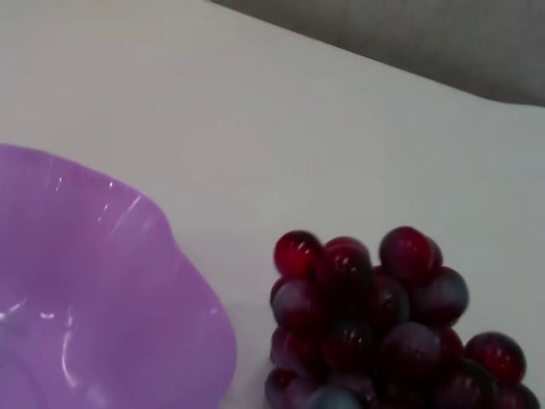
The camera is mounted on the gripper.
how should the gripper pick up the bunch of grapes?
Close slowly around the bunch with light force so none get crushed or pulled off.
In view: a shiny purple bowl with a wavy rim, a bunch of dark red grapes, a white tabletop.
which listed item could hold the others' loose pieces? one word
Bowl
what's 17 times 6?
17 times 6 is 102.
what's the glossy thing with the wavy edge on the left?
It looks like a purple bowl with a wavy rim.
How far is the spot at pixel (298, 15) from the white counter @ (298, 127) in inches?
roughly 7.1 inches
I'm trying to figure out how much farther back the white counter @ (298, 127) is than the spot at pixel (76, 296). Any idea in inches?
roughly 5.5 inches
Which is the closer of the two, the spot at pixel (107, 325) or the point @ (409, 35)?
the spot at pixel (107, 325)
